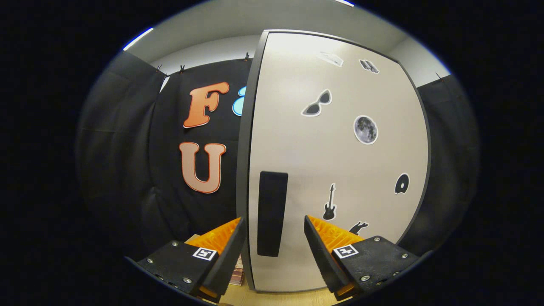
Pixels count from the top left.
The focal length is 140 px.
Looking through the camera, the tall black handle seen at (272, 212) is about 0.146 metres away.
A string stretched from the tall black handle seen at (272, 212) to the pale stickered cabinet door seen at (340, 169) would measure 0.114 metres.
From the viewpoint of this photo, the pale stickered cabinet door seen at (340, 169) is 0.177 metres away.
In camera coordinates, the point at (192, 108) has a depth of 0.772 metres.
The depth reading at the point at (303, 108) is 0.180 metres.
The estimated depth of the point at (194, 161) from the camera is 0.761 metres.
